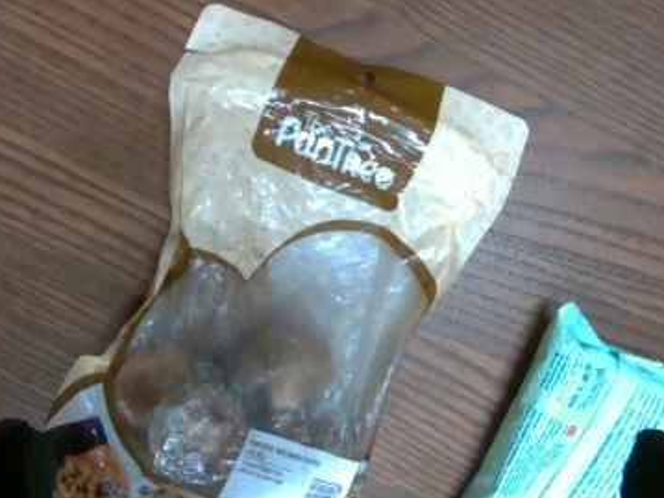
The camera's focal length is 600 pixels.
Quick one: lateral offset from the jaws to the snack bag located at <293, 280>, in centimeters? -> 1.6 left
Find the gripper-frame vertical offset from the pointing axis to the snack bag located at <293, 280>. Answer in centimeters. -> 4.9 down
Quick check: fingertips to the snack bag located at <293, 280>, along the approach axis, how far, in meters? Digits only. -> 0.143
